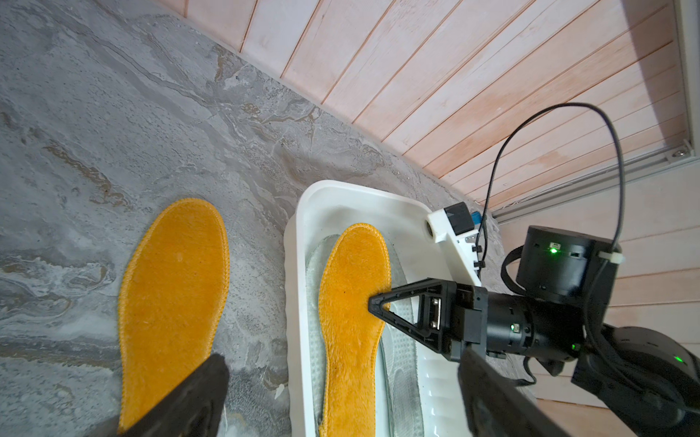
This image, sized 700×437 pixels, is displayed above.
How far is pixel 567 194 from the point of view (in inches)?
23.80

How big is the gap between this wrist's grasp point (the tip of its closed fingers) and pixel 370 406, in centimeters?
20.5

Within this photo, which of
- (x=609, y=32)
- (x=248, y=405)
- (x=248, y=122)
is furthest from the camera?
(x=609, y=32)

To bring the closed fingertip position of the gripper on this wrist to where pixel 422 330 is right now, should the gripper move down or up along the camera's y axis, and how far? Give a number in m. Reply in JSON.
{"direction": "down", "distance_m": 0.049}

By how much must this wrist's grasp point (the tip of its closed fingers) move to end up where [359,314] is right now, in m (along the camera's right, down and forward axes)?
(0.016, 0.040, 0.165)

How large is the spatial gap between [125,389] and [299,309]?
132 millimetres

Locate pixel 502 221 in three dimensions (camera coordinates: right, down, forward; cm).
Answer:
(46.3, -0.5, 71.2)

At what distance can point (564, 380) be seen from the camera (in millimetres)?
554

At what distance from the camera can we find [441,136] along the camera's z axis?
0.49 meters

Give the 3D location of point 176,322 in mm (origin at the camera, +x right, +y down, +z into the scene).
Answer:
(-138, 77, 202)

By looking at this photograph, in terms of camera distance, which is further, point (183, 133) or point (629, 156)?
point (629, 156)

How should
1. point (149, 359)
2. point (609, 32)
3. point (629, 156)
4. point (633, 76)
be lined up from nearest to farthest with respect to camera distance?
1. point (149, 359)
2. point (609, 32)
3. point (633, 76)
4. point (629, 156)

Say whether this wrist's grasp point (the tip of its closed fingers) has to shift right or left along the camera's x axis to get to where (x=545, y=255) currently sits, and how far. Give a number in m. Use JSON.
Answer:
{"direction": "right", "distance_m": 0.177}

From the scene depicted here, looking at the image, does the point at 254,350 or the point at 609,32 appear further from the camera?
the point at 609,32

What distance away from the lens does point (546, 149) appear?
1.705ft

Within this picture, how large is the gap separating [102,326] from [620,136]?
0.82 m

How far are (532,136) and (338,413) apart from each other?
0.57 m

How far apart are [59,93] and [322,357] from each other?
326 mm

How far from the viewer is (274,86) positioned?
13.76 inches

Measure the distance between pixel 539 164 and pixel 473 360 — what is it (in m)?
0.64

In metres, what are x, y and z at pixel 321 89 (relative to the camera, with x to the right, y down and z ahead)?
(-0.038, -0.209, 0.408)

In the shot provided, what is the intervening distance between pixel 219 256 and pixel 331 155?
8.48 inches

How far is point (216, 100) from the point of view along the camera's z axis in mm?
293

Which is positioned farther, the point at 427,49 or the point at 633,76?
the point at 633,76

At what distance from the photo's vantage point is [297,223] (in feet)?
0.73

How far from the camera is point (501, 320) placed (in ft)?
0.73

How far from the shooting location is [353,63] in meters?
0.37
